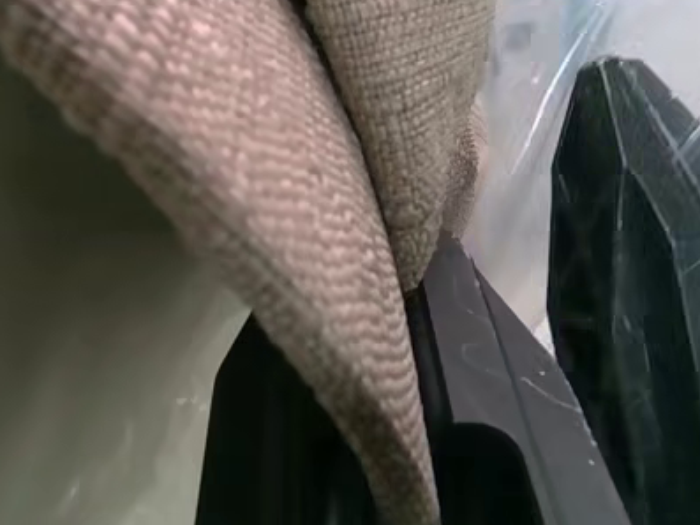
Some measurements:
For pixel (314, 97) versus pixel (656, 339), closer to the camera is pixel (314, 97).
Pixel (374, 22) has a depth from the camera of 6.0 cm.
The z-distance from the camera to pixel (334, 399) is 5.5 cm.
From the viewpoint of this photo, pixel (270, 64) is 5.4 cm away.
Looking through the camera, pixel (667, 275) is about 9.6 cm away.
